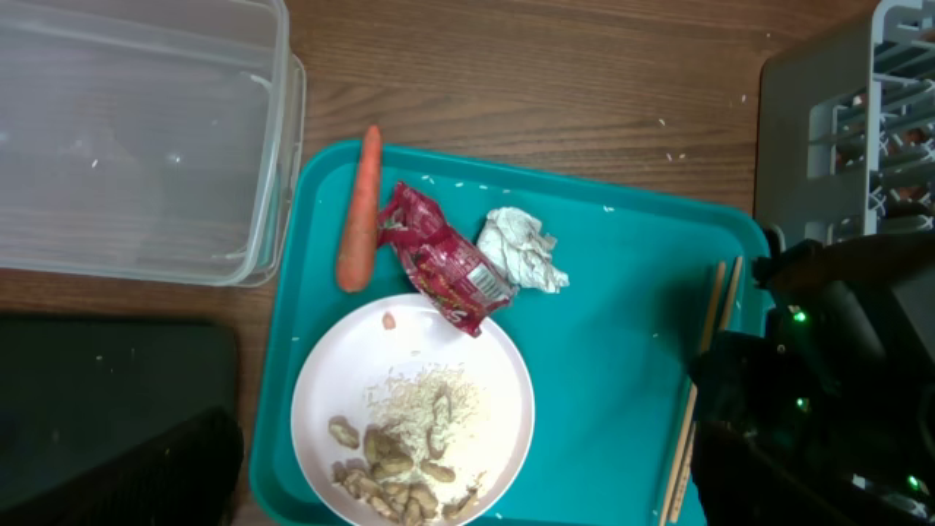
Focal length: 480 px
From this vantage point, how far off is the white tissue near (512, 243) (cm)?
36 cm
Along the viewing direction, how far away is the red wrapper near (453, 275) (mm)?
372 mm
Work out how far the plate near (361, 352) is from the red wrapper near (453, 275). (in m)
0.10 m
